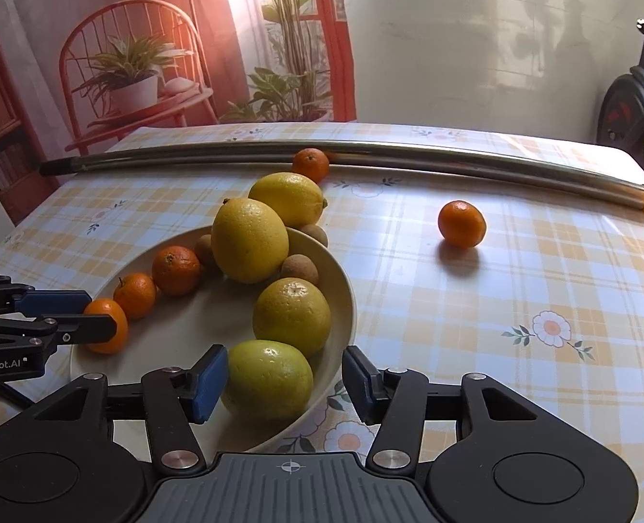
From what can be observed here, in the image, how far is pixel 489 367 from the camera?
19.8 centimetres

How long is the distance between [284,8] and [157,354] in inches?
42.40

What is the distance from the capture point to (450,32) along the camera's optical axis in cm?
109.7

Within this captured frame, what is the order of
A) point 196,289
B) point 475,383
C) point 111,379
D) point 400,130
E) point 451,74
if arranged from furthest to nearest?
point 451,74
point 400,130
point 196,289
point 111,379
point 475,383

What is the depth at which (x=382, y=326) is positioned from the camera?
0.234 meters

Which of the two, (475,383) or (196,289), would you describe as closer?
(475,383)

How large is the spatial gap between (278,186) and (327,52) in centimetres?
99.7

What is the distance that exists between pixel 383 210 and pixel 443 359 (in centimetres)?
16.2

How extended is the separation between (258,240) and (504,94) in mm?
1397

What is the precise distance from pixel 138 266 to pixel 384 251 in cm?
20.2

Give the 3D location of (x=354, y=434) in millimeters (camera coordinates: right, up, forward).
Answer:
(19, -93, 178)

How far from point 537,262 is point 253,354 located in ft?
0.777

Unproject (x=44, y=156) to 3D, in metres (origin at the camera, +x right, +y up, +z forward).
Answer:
(-0.789, 0.313, 0.778)

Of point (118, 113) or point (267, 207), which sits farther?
point (118, 113)

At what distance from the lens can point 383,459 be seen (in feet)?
0.194

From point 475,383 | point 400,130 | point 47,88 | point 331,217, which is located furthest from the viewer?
point 47,88

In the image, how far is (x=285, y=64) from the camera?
101.3 cm

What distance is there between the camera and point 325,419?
187 millimetres

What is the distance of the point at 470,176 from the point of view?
0.352 meters

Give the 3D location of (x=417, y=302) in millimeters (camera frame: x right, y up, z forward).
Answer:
(67, -28, 244)

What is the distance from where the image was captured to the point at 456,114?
4.310 ft

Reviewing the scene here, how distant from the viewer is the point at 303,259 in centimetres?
24.5

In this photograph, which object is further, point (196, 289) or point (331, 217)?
point (331, 217)
